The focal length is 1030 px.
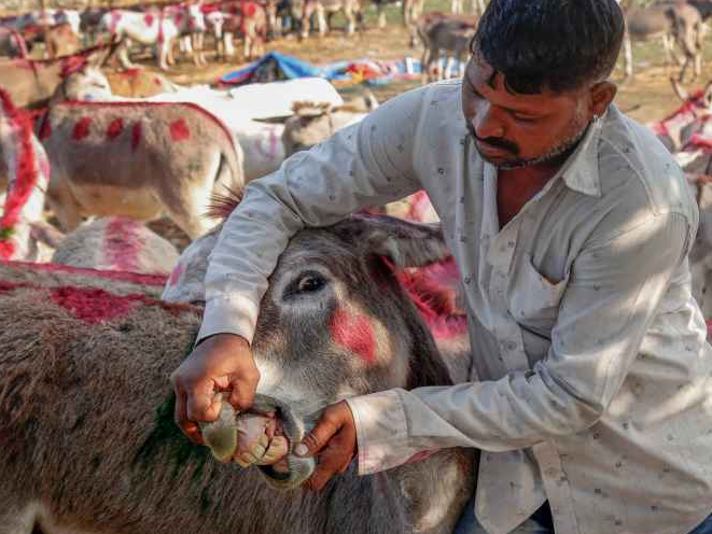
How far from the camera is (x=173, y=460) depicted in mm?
2839

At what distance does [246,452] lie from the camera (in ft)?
6.05

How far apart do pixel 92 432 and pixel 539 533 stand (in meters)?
1.22

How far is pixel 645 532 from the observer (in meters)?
2.17

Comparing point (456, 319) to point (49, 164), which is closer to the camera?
point (456, 319)

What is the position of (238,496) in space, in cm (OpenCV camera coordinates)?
(-32, 63, 288)

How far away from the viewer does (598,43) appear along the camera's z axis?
5.89 feet

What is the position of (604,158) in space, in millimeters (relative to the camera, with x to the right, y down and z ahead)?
(473, -206, 1951)

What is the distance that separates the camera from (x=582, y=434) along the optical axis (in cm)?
210

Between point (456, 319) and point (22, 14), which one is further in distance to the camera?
point (22, 14)

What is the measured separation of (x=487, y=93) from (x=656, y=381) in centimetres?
71

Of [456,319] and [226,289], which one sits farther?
[456,319]

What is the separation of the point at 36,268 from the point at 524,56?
2445 mm

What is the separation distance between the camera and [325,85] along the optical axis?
13.3 m

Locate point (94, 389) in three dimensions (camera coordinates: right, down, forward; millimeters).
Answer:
(-691, 323, 2759)

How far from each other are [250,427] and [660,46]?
25602 mm

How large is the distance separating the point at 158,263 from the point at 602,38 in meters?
3.79

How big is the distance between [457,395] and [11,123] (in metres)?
6.93

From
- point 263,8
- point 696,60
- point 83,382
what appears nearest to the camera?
point 83,382

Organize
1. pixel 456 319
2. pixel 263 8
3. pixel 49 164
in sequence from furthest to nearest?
1. pixel 263 8
2. pixel 49 164
3. pixel 456 319

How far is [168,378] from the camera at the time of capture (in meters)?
2.82

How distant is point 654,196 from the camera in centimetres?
191

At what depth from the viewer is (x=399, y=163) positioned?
7.31 ft
